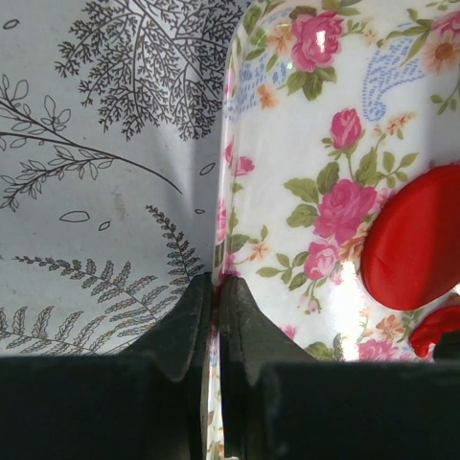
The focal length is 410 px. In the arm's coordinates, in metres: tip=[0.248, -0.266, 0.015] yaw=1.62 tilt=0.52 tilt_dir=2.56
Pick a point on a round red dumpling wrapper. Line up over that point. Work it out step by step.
Round red dumpling wrapper: pixel (432, 227)
Going straight down, the gripper lands at: (218, 281)
Error right in the image: about 0.088 m
Error up in the image: about 0.013 m
Image right, in the arm's axes = (cos(yaw), sin(yaw)) = (cos(1.62), sin(1.62)) = (-0.049, 0.999)
Image up, in the arm's axes = (-sin(yaw), cos(yaw)) = (-0.999, -0.049)
Move = error right * image right + error up * image up = 0.088 * (-0.049, 0.999) + 0.013 * (-0.999, -0.049) = (-0.017, 0.087) m
New position = tip + move = (0.248, -0.266) + (-0.017, 0.087) = (0.231, -0.179) m
Distance to move = sqrt((-0.017)^2 + 0.087^2) = 0.089 m
Already lined up (within 0.02 m)? 0.089 >= 0.02, so no
